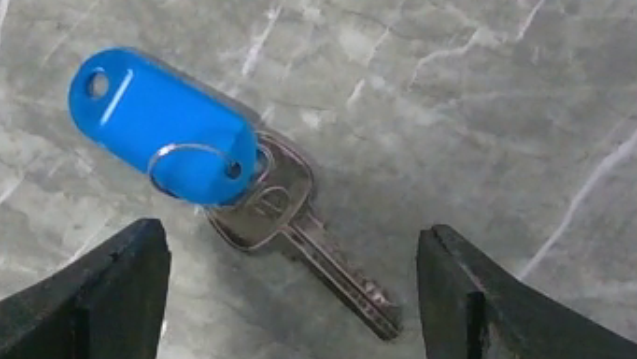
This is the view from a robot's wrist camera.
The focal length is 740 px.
If the shiny metal key at <275, 208> tows the blue-tagged key at <167, 128> behind it, which way is the pair heading in the image, right or left?
Answer:
right
Suppose the arm on whichever side of the frame is closer handles the blue-tagged key at <167, 128>. Is that the right-side arm?
Answer:
no
